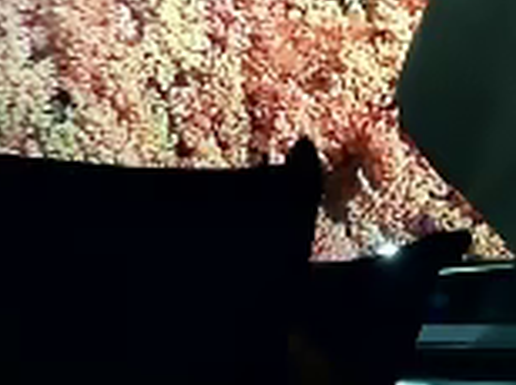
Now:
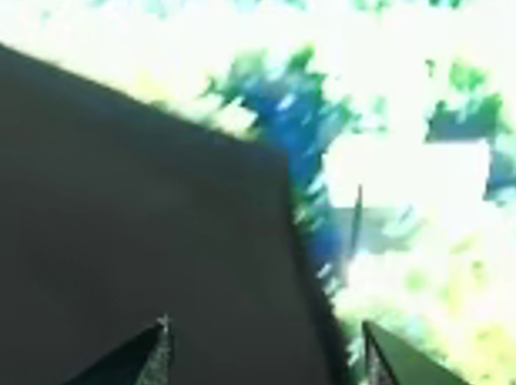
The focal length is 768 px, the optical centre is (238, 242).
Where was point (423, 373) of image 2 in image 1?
on the gripper
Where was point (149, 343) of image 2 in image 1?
on the gripper
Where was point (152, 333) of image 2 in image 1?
on the gripper
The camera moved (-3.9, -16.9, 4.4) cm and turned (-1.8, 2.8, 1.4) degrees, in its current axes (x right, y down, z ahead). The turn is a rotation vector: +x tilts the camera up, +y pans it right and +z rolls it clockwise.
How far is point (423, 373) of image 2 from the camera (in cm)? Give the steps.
In image 1: it moves with the camera, so can't triangulate
Depth ~ 13.6 cm
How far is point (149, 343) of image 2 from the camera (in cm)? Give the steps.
In image 1: it moves with the camera, so can't triangulate
Depth ~ 15.1 cm
